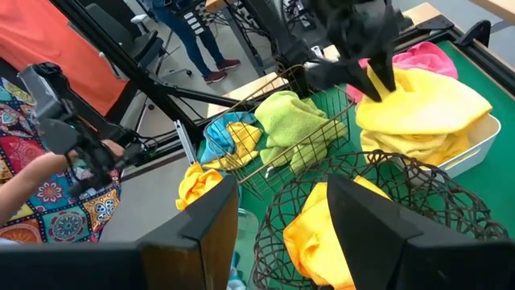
In the gripper's forward direction, the gap from the tips to the small white tub seen at (x=475, y=147) measures 9.8 in.
The lateral correction needed for the small white tub seen at (x=475, y=147) is to the right.
